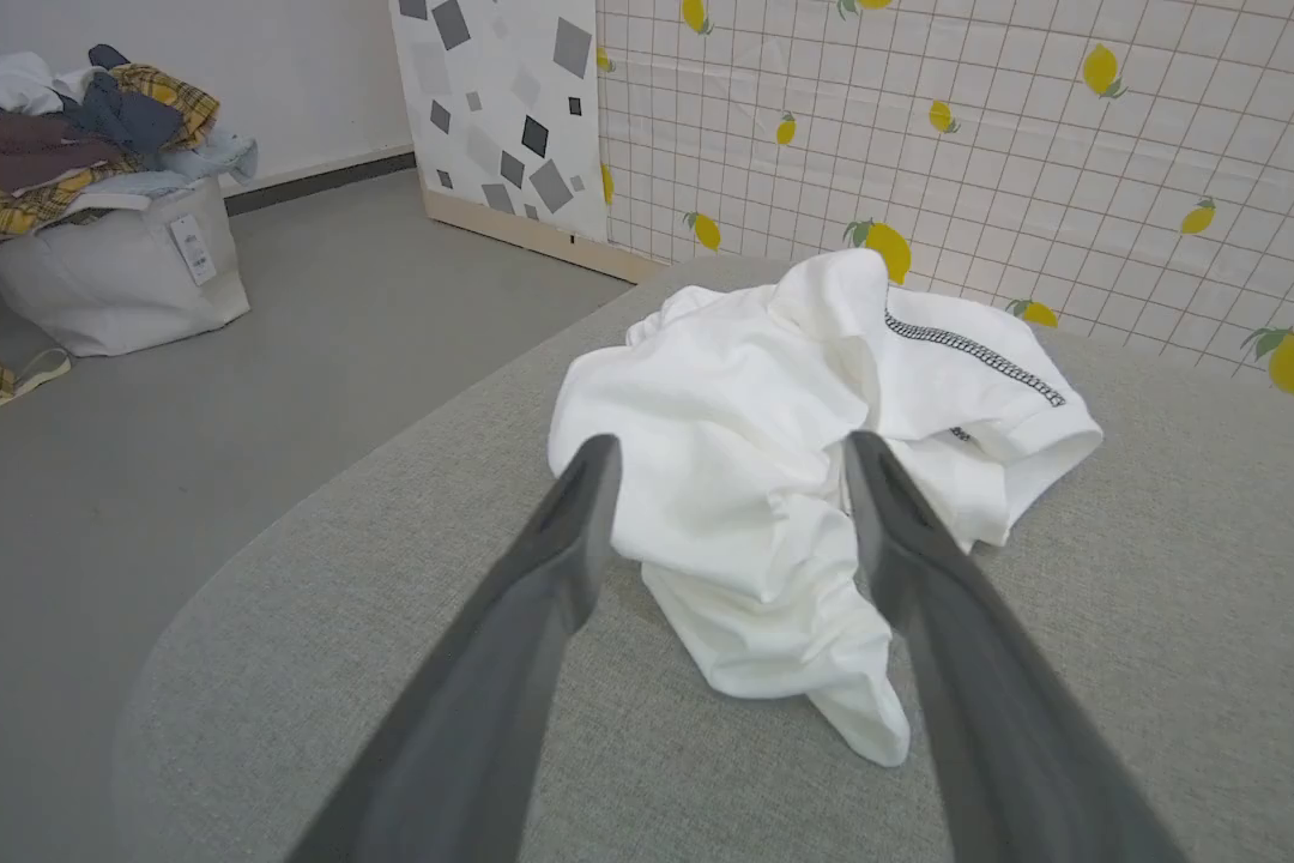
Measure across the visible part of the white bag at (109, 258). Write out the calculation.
Real size ~ 26.1 cm
Edge pixels: (94, 195), (131, 350)
Size in the image = sqrt((131 - 94)**2 + (350 - 195)**2) = 159 px
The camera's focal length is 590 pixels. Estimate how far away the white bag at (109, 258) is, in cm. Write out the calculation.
Distance from the camera = focal length * real size / size in the image = 590 * 26.1 / 159 = 96.8 cm
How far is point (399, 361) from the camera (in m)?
1.02
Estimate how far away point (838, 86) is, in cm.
89.0
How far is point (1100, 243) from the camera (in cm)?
82.6
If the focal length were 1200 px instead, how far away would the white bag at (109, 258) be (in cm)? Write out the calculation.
Distance from the camera = focal length * real size / size in the image = 1200 * 26.1 / 159 = 197.0 cm
